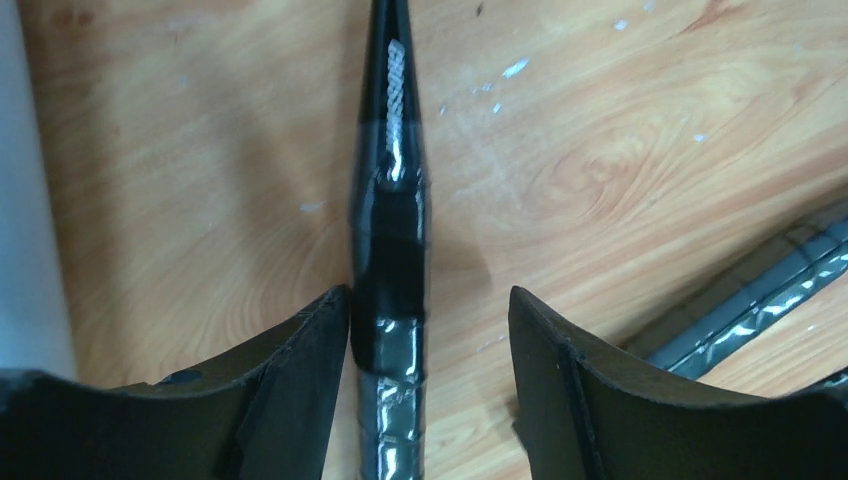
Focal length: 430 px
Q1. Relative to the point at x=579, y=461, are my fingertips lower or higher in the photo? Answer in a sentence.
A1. In the photo, the fingertips appear higher than the point at x=579, y=461.

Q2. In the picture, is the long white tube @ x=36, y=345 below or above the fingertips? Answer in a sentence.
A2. In the picture, the long white tube @ x=36, y=345 is below the fingertips.

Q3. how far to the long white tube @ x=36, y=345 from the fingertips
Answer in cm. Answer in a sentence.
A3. From the fingertips, the distance to the long white tube @ x=36, y=345 comes to 11.0 centimeters.

